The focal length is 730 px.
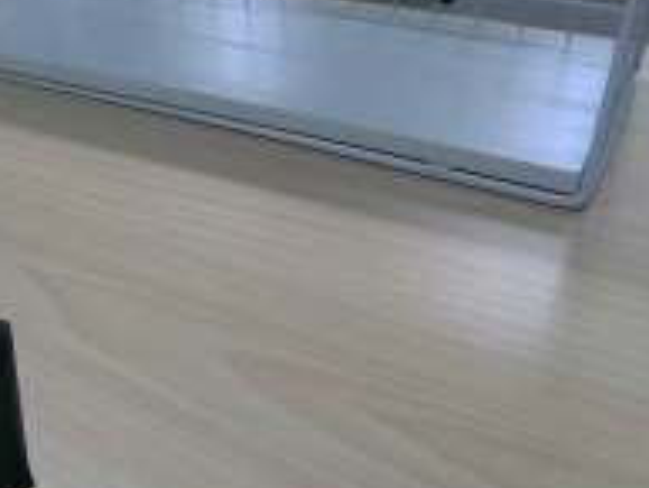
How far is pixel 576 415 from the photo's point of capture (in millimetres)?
200

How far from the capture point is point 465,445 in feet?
0.626

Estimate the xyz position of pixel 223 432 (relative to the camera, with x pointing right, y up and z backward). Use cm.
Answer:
(-2.7, -5.1, -19.4)

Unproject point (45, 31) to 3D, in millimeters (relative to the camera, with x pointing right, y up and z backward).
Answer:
(-162, 122, -425)

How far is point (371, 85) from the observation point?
0.362 meters

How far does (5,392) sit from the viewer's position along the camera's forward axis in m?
0.084

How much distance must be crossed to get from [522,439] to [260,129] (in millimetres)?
195

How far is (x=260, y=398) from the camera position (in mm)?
204

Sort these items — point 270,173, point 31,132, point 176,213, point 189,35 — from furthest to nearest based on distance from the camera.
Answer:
point 189,35, point 31,132, point 270,173, point 176,213

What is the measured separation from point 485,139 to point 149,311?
0.537 ft

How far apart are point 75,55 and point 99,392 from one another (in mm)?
250

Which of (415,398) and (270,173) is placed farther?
(270,173)

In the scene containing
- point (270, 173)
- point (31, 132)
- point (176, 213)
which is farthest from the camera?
point (31, 132)

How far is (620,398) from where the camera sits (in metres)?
0.205

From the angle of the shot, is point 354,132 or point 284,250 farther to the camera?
point 354,132

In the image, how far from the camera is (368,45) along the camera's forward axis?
0.402 meters

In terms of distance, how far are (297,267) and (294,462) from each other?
3.33 inches

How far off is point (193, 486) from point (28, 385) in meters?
0.064

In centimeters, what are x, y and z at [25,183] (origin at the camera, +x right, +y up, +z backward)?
(-12.5, 2.5, -30.2)

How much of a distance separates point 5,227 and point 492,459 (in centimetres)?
19.7

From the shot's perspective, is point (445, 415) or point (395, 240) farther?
point (395, 240)

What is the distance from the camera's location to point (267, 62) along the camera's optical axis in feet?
1.267

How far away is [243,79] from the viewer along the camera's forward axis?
36.8cm
